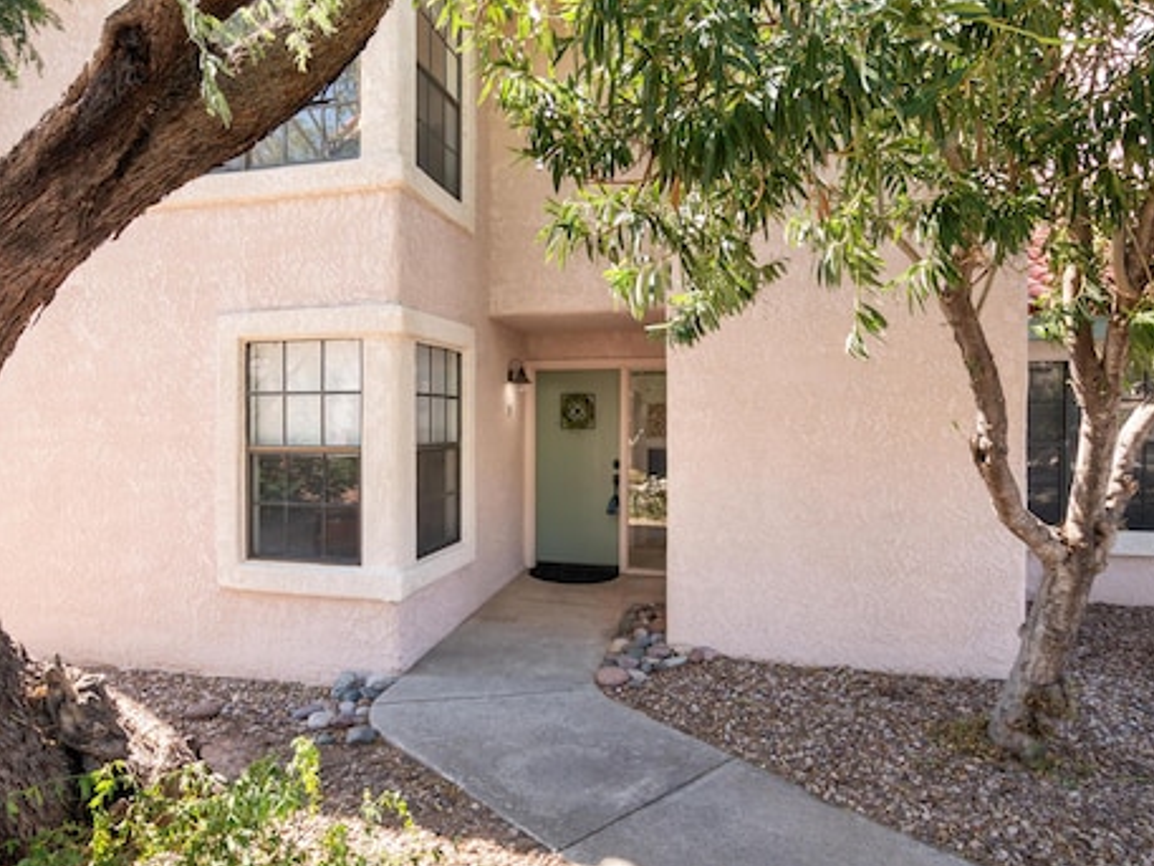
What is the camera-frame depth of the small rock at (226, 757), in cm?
469.9
